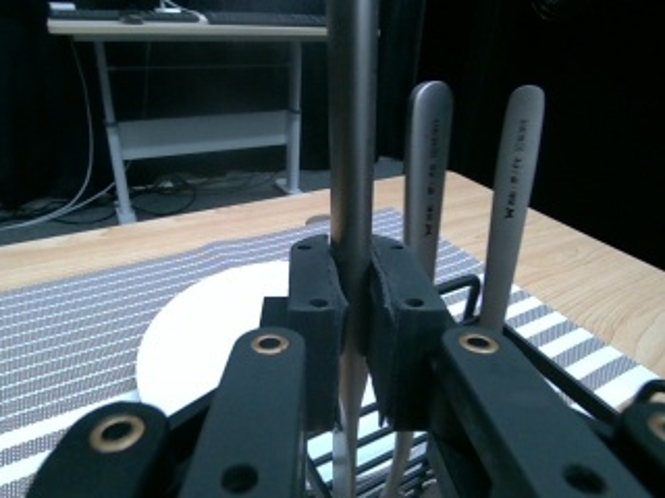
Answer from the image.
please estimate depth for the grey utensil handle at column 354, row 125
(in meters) I'd say 0.089 m.
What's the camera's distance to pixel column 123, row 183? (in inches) Around 64.7 in.
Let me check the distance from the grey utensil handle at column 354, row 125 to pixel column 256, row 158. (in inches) Estimated: 86.2 in.
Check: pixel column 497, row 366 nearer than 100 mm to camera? yes
